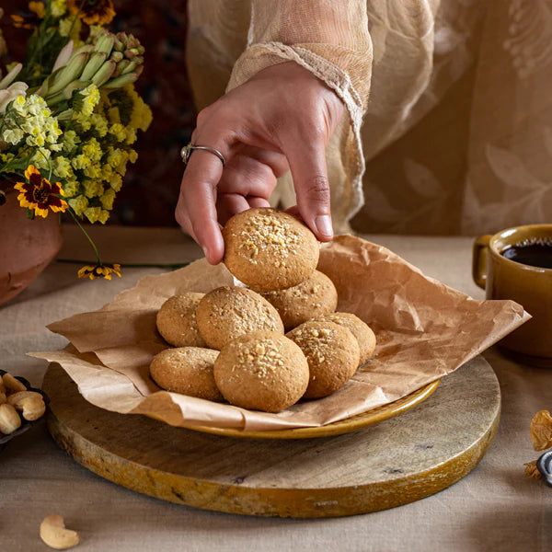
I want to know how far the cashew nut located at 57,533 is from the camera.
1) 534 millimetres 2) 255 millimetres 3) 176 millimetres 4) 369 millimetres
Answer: 1
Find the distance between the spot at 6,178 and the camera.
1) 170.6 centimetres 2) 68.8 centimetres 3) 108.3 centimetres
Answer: 2
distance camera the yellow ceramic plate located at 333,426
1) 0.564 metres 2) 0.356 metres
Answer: 1
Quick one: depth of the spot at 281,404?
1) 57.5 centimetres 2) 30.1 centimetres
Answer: 1
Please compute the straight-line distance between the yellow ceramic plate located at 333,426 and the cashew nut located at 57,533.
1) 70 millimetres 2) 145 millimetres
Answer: 2
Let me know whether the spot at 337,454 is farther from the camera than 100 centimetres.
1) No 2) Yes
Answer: 1
